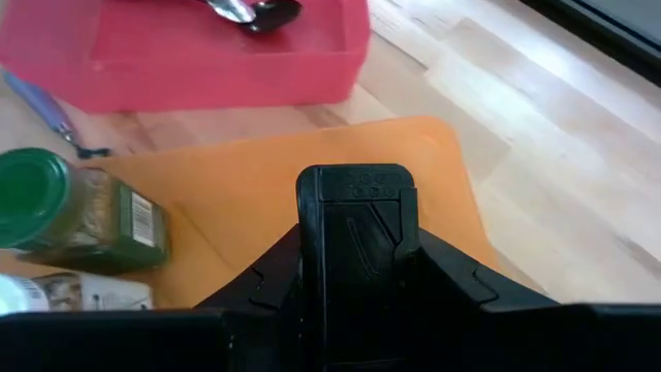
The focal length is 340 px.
- which one is more distant the point at [486, 270] or the point at [121, 107]
Return JSON.
- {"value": "point at [121, 107]"}
- Depth comparison between the point at [533, 287] and the point at [310, 249]: which is farther? Return JSON.
- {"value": "point at [533, 287]"}
- Find the distance between the point at [486, 270] and the point at [270, 131]. Report lengths in millimetres. Roughly is fine. Return JSON.
- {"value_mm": 226}
- Quick check: how far is the point at [370, 94] from the point at [533, 287] (millimetres)? Roughly is fine. Return JSON.
- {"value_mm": 190}
